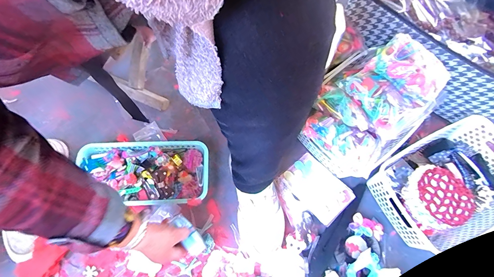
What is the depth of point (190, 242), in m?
0.47
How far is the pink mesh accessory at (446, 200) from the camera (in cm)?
46.2
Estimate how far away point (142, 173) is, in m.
0.53
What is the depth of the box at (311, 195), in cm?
57.0
